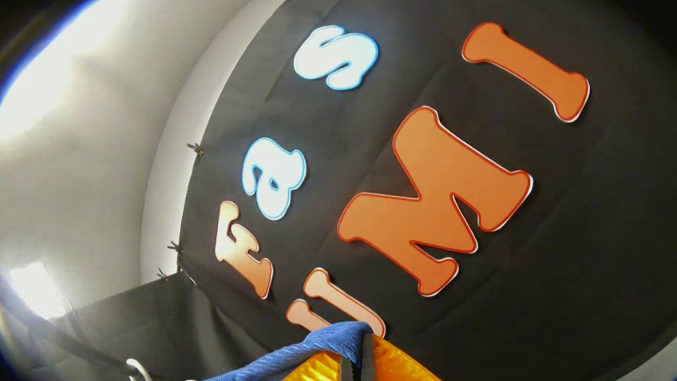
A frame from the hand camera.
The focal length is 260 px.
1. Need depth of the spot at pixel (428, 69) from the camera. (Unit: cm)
52.6cm
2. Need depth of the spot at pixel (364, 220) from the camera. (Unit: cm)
61.6cm
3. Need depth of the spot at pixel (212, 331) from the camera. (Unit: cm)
82.8cm
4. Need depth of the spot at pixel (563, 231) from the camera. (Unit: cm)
40.4cm
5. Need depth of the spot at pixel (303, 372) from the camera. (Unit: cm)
8.4cm
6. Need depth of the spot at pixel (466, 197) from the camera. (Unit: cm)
50.2cm
